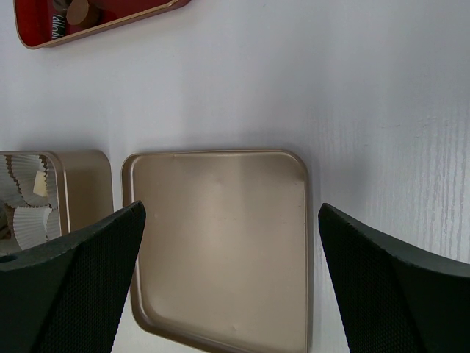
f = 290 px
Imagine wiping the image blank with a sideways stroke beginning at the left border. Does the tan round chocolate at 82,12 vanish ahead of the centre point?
yes
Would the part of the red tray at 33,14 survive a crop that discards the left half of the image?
no
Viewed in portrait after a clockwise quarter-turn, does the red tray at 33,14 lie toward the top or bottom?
top
